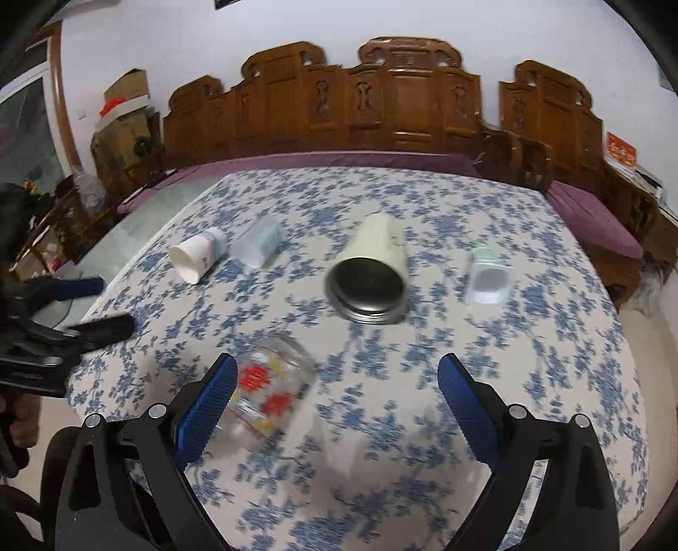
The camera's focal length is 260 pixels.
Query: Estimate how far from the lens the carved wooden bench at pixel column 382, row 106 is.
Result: 107.2 cm
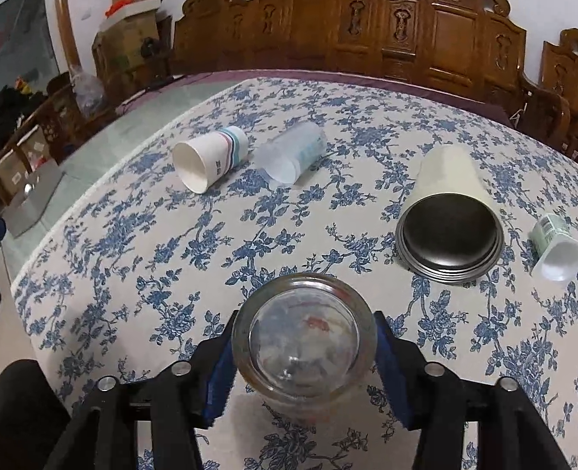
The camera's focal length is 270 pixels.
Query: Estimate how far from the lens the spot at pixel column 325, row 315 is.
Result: 8.9 cm
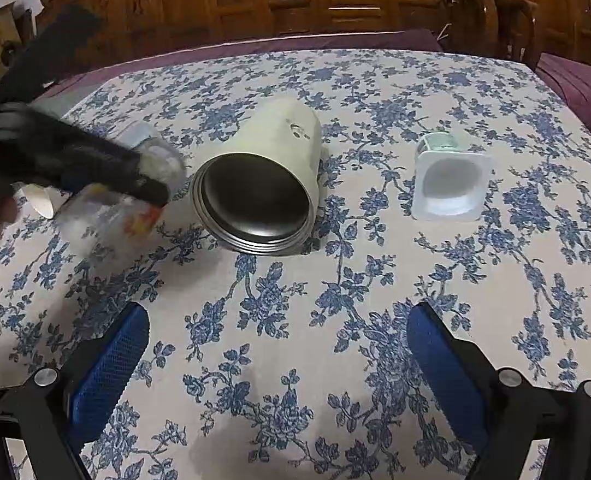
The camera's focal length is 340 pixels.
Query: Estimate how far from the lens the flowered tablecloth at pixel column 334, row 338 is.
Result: 21.1 cm
